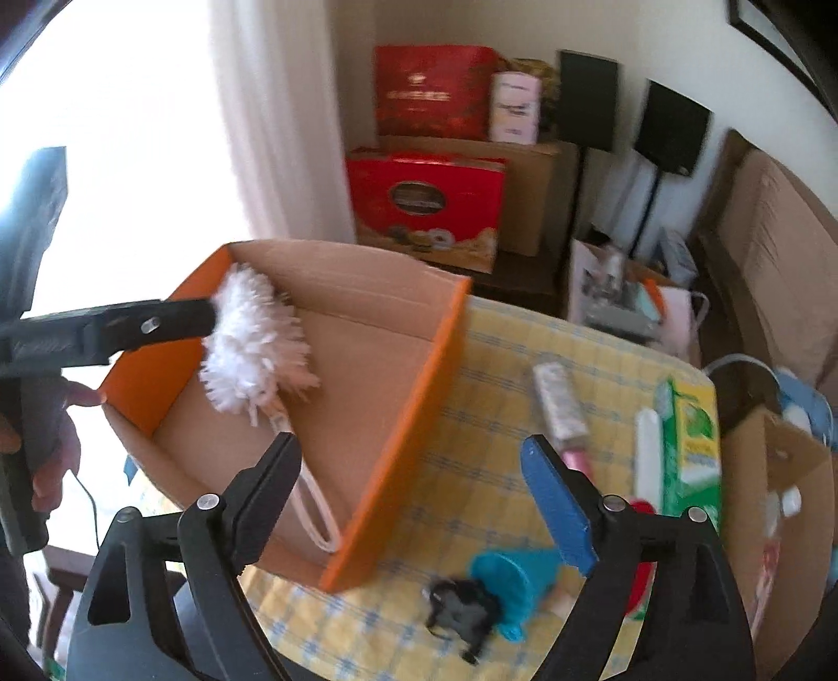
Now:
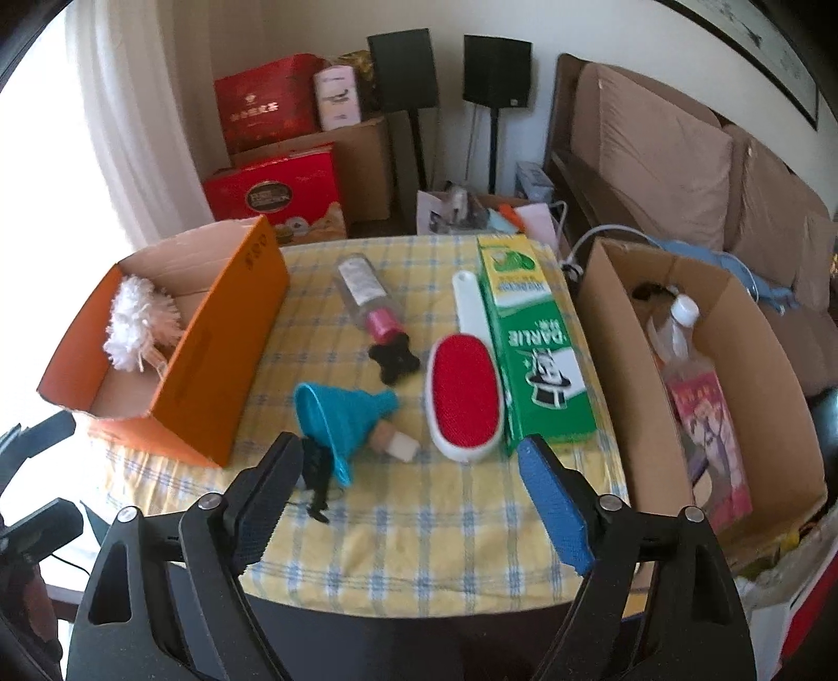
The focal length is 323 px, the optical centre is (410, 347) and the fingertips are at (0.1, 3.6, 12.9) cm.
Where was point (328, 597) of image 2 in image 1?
out of view
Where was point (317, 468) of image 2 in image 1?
[485, 618]
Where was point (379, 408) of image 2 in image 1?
[555, 569]
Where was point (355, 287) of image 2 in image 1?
[557, 411]
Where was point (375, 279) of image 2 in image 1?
[577, 405]
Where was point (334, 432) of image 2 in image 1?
[526, 602]
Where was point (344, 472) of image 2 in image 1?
[515, 635]
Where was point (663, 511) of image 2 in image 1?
out of view
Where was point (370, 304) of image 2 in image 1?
[570, 441]
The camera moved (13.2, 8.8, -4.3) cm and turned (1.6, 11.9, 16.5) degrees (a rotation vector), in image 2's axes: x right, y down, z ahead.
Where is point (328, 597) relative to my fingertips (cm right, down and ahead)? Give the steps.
Match in image 1: out of view, so can't triangulate
Depth by eye ~ 16.0 cm
Right of the camera ~ -5.4 cm
Down from the camera ~ 16.5 cm
Offset = (right, down, depth) - fingertips = (-5.4, 16.5, 16.0) - (0.1, 3.6, 12.9) = (-5.5, 12.9, 3.1) cm
Between the fingers? no
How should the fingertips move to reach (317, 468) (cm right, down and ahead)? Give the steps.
Match in image 1: (485, 618)
Lens distortion: too large to triangulate
Depth by eye ~ 20.3 cm
Right of the camera ~ -6.4 cm
Down from the camera ~ 8.2 cm
Offset = (right, down, depth) - fingertips = (-6.4, 8.2, 20.3) - (0.1, 3.6, 12.9) = (-6.5, 4.6, 7.4) cm
Between the fingers? no
